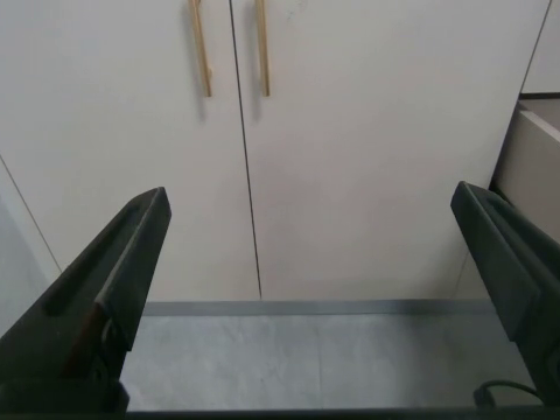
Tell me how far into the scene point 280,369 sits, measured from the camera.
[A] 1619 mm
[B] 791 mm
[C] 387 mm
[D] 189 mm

[B]

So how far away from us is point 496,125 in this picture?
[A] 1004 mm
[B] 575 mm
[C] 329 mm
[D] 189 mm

[B]

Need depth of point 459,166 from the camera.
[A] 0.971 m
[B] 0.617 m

[B]

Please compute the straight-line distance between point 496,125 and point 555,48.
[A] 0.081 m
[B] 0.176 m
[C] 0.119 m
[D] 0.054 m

[C]

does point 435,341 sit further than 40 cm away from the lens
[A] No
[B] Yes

[B]

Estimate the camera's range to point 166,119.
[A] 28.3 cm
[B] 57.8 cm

[B]

